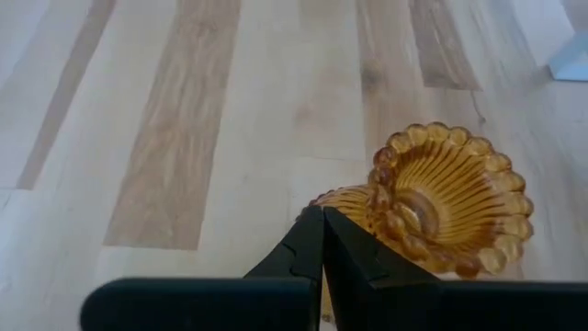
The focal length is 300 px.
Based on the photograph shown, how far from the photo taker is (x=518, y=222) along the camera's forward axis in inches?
4.26

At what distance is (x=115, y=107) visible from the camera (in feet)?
0.573

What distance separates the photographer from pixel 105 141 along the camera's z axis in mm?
165

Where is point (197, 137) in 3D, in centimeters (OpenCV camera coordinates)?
(-5.5, -1.7, 16.9)

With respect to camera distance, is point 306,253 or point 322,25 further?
point 322,25

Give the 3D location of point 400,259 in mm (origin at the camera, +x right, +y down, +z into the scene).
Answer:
(24, 21, 68)

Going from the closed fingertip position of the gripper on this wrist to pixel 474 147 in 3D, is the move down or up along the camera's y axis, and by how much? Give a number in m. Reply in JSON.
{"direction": "up", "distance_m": 0.026}

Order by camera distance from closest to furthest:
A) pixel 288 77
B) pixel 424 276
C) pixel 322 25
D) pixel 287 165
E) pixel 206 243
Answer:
1. pixel 424 276
2. pixel 206 243
3. pixel 287 165
4. pixel 288 77
5. pixel 322 25

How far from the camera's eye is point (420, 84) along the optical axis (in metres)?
0.196

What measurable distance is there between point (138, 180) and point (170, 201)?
0.022 m

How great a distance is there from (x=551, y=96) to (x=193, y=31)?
0.244 metres

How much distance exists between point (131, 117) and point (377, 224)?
14.7 centimetres

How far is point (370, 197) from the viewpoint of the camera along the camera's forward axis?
0.119m

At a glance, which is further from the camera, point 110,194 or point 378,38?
point 378,38

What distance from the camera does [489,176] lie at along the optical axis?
11.6cm

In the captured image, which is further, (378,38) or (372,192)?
(378,38)

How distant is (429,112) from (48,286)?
0.219m

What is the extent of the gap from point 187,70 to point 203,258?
117 millimetres

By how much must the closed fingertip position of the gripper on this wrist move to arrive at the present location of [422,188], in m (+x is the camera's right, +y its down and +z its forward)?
(0.043, -0.010, 0.017)

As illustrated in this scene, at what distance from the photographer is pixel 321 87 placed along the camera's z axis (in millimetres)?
190

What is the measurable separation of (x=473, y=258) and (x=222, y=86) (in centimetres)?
15.7

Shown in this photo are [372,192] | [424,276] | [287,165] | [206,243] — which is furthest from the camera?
[287,165]

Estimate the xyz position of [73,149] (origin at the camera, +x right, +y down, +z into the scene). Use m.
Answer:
(-0.120, -0.010, 0.162)

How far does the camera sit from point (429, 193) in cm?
12.6

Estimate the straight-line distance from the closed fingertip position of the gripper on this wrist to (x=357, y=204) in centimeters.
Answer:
1.8

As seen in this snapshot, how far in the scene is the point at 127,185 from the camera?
0.509 feet

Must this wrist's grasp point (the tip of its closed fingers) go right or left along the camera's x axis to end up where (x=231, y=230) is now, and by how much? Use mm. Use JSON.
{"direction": "left", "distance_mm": 42}
